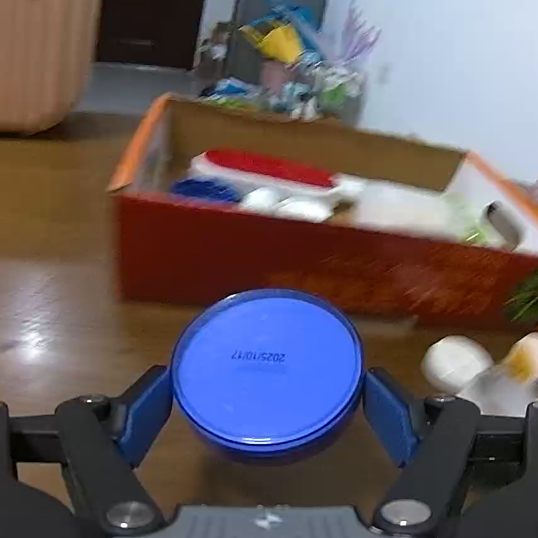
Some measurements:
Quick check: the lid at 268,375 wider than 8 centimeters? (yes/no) No
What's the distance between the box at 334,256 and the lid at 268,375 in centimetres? They're about 13.3 centimeters apart.
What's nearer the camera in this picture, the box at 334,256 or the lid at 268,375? The lid is in front.
